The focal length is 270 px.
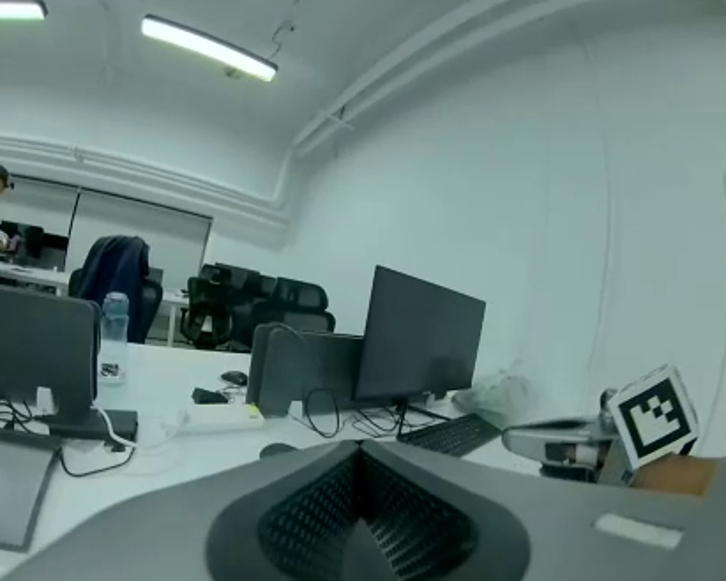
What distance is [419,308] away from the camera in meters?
0.770

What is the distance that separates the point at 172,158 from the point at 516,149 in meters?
3.324

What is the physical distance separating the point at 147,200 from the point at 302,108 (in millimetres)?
2211

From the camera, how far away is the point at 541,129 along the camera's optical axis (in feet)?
3.797

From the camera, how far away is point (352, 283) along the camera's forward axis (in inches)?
86.28

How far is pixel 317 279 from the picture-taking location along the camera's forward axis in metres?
2.650

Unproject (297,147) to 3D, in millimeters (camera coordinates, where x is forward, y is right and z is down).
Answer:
(3072, -798, -1791)

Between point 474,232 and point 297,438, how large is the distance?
4.326 feet

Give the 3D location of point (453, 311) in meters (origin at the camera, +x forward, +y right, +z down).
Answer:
(0.879, 0.306, 0.070)

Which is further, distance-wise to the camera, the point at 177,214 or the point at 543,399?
the point at 177,214

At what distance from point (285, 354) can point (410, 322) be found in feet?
1.171

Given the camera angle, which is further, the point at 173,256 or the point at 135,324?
the point at 173,256

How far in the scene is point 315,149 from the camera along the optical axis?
3264 millimetres

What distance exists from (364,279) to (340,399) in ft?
4.559

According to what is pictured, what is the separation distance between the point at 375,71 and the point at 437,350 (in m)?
2.061

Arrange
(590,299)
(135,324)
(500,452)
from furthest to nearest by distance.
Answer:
(135,324)
(590,299)
(500,452)

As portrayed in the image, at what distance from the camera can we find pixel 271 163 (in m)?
3.177

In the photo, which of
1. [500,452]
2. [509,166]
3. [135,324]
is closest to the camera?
[500,452]

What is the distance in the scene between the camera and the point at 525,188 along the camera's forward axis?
3.935 ft

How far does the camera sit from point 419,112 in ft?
6.491

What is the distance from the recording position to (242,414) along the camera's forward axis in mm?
585

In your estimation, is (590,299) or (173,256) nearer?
(590,299)

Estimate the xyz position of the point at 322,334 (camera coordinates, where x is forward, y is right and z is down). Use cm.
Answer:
(71.2, -11.1, 12.0)
